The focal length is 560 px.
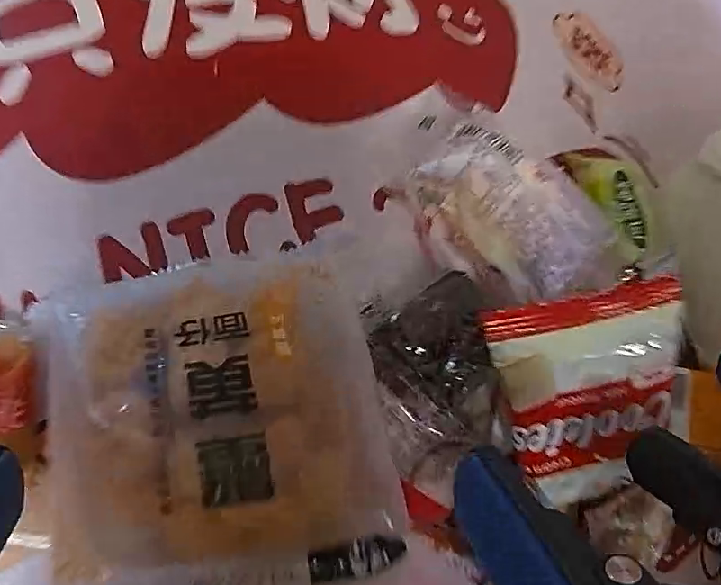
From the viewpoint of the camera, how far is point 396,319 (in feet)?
0.61

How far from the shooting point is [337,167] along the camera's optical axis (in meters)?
0.21

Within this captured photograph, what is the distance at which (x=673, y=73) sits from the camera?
12.75 inches

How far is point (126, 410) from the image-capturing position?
0.391 feet

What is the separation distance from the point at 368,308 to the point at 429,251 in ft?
0.12

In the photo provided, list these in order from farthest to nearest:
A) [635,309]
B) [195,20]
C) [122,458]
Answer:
1. [195,20]
2. [635,309]
3. [122,458]

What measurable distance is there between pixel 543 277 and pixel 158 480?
13.8 cm

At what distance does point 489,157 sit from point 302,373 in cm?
10.5

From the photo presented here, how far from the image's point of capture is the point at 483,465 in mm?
106

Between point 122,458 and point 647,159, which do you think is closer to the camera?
point 122,458

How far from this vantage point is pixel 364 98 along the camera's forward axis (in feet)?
0.74

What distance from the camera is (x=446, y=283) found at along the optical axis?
192mm

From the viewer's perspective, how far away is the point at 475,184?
18.9 cm

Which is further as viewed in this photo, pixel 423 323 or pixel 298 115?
pixel 298 115

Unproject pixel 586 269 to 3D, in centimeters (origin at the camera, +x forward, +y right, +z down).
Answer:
(19.3, 8.4, -0.8)

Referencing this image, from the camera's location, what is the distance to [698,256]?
0.748ft

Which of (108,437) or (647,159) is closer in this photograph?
(108,437)

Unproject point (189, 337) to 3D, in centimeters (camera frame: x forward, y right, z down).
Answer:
(13.5, -4.3, 1.2)

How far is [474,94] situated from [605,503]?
0.604ft

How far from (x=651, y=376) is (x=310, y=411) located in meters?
0.12

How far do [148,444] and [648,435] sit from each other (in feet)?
0.43

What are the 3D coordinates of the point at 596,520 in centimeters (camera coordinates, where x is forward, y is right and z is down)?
(17.7, 9.0, 8.0)

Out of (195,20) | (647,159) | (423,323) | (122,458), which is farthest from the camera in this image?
(647,159)
